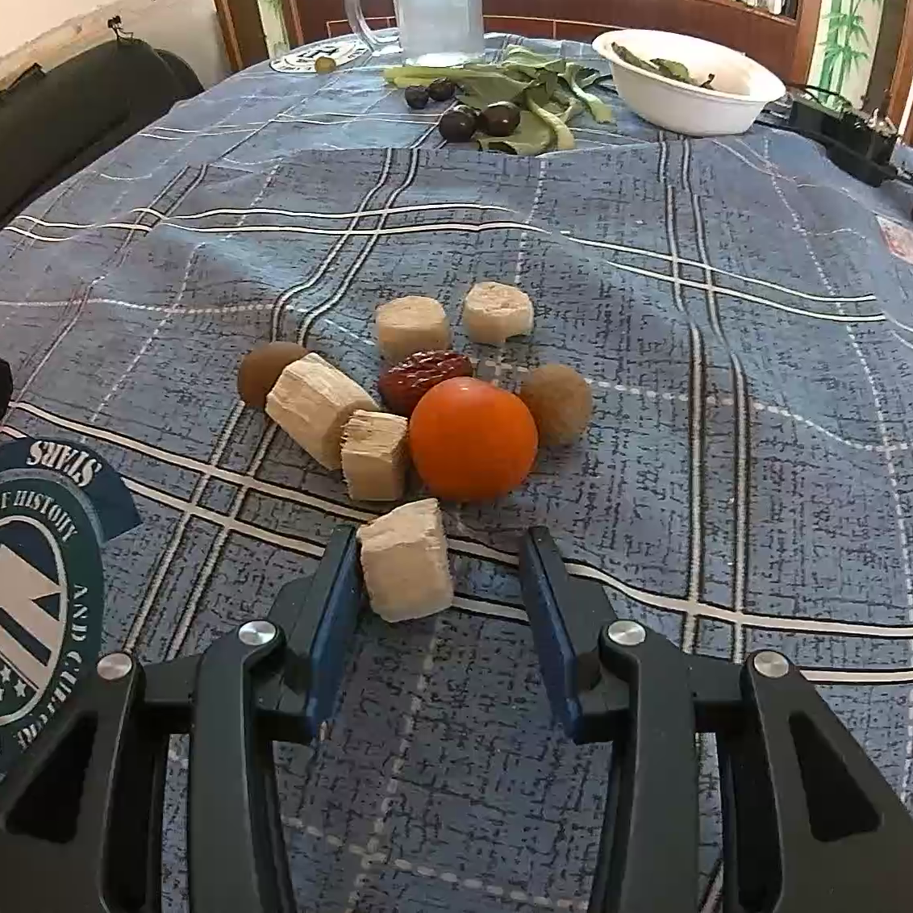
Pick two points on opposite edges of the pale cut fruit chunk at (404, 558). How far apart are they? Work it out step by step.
Physical size ≈ 2.7 cm
Edges: (396, 507), (414, 620)
Size in pixels = √((414 − 396)² + (620 − 507)²) = 114 px
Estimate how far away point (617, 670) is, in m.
0.07
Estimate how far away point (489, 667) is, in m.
0.11
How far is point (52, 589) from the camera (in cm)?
12.2
